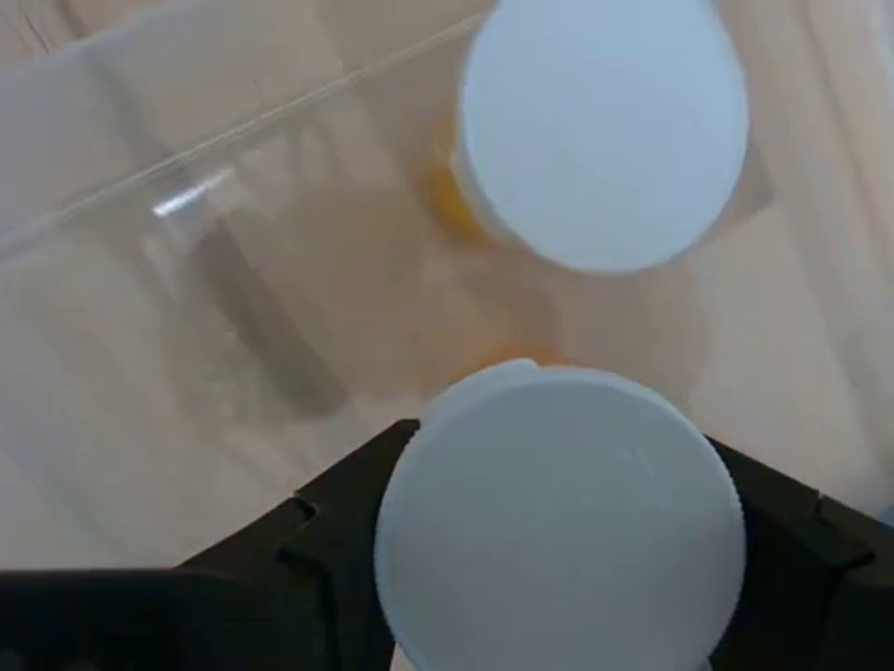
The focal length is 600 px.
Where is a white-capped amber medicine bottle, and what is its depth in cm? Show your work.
Position in the image: (559, 517)
Edges: (379, 515), (744, 515)
Span in pixels = 744 - 379 = 365 px
Real span: about 4.2 cm
Depth = focal length * real span / span in pixels = 600 * 4.2 / 365 = 6.9 cm
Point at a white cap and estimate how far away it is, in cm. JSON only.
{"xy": [453, 448], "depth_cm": 6.7}
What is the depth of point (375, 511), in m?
0.073
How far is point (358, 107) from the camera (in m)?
0.146
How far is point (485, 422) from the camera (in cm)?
6.7
